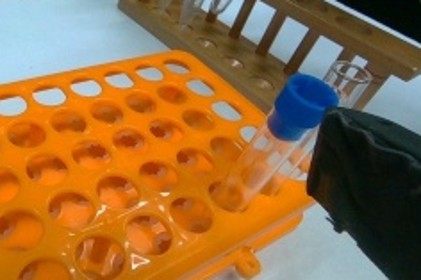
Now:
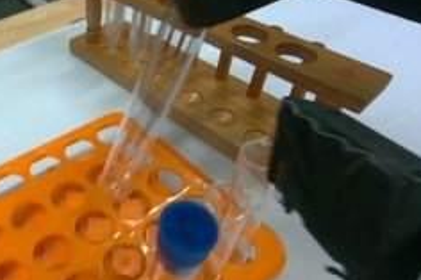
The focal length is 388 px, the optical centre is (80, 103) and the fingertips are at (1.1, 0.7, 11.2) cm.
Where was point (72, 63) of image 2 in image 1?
[118, 16]
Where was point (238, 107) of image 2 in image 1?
[275, 79]
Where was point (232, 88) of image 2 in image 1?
[271, 63]
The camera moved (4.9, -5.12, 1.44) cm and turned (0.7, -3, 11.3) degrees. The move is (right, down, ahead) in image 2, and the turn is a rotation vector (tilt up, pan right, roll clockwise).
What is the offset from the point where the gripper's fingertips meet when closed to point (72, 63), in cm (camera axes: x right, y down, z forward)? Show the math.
Match in image 1: (118, 16)
Lens distortion: small
Without the rotation = (118, 16) rotated by (-0.7, 3, -11.3) degrees = (121, 13)
Parallax in y = 13 - 63 = -50 px
Pixels from centre = 13 - 103 = -90 px
Depth = (focal length * move down - pixels from centre * move ahead) / parallax = (388 * (-5.12) - (-90) * 1.44) / (-50) = (-1986.56 - (-129.6)) / (-50) = -1856.96 / (-50) = 37.1 cm
Right of the camera = (x - centre x) * depth / focal length = (72 - 80) * 37.1 / 388 = -0.8 cm
Down from the camera = (y - centre y) * depth / focal length = (63 - 103) * 37.1 / 388 = -3.8 cm
From the fingertips = (right, down, depth) - fingertips = (-0.8, -3.8, 37.1) - (1.1, 0.7, 11.2) = (-1.9, -4.5, 25.9) cm
Between the fingers? no
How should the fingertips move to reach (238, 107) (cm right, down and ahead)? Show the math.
Match in image 1: (275, 79)
Lens distortion: small
Without the rotation = (275, 79) rotated by (-0.7, 3, -11.3) degrees = (292, 42)
Parallax in y = 42 - 107 = -65 px
Pixels from centre = 42 - 103 = -61 px
Depth = (focal length * move down - pixels from centre * move ahead) / parallax = (388 * (-5.12) - (-61) * 1.44) / (-65) = (-1986.56 - (-87.84)) / (-65) = -1898.72 / (-65) = 29.2 cm
Right of the camera = (x - centre x) * depth / focal length = (238 - 80) * 29.2 / 388 = 11.9 cm
Down from the camera = (y - centre y) * depth / focal length = (107 - 103) * 29.2 / 388 = 0.3 cm
From the fingertips = (right, down, depth) - fingertips = (11.9, 0.3, 29.2) - (1.1, 0.7, 11.2) = (10.8, -0.4, 18.0) cm
Between the fingers? no
